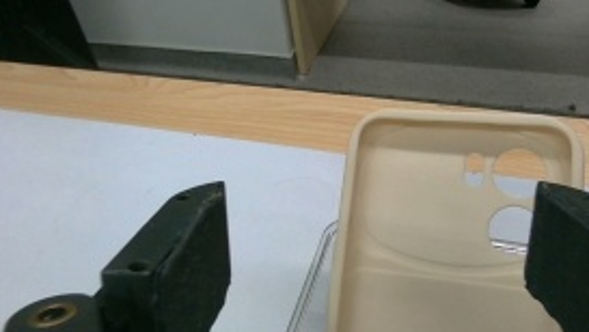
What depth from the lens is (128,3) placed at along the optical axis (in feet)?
5.23

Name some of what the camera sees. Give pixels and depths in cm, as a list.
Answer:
- beige phone case (454,322): 15.4 cm

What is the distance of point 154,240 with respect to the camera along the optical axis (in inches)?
3.03

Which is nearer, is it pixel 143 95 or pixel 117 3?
pixel 143 95

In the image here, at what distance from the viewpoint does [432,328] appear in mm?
155

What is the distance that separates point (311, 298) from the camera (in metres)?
0.24

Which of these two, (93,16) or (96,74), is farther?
(93,16)

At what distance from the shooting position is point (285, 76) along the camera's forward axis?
156.3 cm

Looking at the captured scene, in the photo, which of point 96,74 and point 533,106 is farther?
point 533,106

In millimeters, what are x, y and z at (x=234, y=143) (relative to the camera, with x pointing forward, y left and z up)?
(342, 42, 16)

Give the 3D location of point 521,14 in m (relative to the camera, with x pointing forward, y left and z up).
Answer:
(1.710, -0.854, 0.574)

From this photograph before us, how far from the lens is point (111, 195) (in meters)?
0.32

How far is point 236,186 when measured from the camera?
30.8 cm

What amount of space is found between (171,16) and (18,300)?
1439 millimetres

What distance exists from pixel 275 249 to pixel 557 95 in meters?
1.34

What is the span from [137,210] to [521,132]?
9.18 inches

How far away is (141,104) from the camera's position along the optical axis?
434 millimetres

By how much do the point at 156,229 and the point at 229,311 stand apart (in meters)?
0.17
